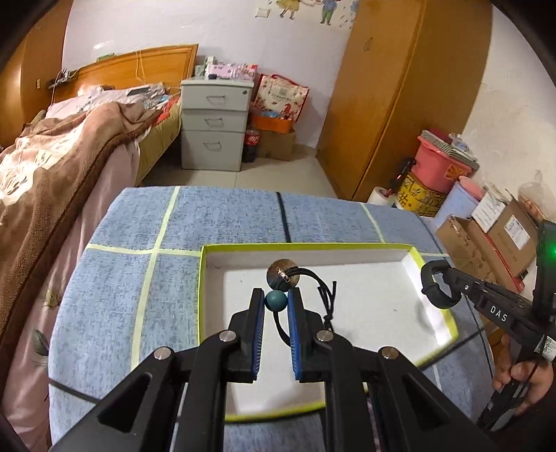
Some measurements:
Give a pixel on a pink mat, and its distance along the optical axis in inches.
I can't tell, because I don't see any pink mat.
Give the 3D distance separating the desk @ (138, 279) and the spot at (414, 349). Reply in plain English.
That's roughly 12.1 in.
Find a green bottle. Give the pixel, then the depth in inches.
This photo doesn't show any green bottle.
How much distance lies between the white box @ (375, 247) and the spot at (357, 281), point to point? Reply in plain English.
approx 2.0 in
